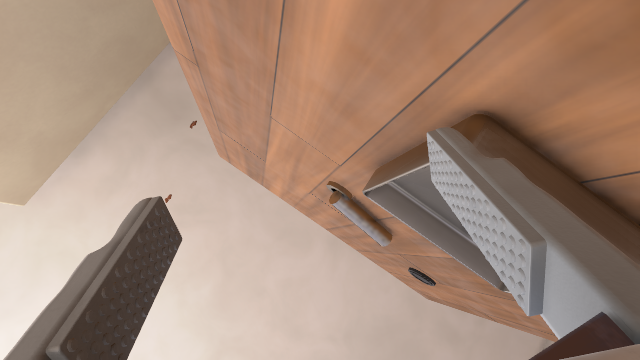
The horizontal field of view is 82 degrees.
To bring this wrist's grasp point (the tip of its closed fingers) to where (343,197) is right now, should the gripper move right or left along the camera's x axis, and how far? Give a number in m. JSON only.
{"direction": "right", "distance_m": 0.038}

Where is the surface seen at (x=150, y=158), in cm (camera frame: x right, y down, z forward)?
(-107.2, -13.6, 233.0)

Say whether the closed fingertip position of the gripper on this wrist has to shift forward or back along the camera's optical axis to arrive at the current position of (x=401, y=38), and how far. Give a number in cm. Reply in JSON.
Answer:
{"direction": "forward", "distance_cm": 2.7}

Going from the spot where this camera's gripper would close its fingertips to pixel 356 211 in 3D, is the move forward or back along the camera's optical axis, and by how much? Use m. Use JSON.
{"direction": "forward", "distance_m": 0.330}

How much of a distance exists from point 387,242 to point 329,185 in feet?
0.41

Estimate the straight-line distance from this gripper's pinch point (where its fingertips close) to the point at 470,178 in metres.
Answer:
0.07

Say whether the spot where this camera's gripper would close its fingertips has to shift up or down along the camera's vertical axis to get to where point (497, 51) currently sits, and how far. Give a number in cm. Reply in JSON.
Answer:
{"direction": "up", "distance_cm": 5.5}

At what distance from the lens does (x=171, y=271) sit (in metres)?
2.24

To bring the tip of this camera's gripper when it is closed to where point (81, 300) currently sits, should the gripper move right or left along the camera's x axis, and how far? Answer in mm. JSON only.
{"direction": "left", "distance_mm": 53}

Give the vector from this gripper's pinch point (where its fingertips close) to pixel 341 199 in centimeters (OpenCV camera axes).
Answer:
(3.6, 2.1, 31.5)

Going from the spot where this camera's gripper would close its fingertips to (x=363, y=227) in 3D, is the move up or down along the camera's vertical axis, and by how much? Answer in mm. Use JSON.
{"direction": "down", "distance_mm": 60}

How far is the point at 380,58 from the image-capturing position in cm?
19.5

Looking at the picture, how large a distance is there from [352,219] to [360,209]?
17 mm

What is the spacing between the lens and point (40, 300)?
2.10 meters

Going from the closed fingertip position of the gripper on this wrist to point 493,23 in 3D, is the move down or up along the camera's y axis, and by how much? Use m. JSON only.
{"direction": "up", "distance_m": 0.062}

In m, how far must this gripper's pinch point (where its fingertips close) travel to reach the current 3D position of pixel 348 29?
0.10

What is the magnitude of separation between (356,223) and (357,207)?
0.077ft

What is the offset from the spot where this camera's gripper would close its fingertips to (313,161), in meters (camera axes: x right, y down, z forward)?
(0.001, -0.025, 0.290)

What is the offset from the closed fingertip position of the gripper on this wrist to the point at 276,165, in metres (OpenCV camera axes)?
(-0.059, -0.026, 0.431)

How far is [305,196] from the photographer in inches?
25.95
